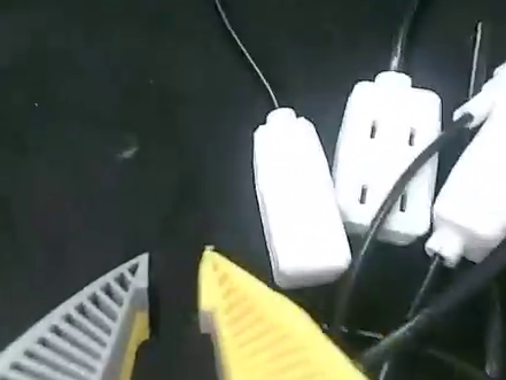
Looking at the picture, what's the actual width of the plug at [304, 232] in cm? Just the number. 2.1
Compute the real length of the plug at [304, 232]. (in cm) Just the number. 5.4
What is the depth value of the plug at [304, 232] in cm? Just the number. 14.5
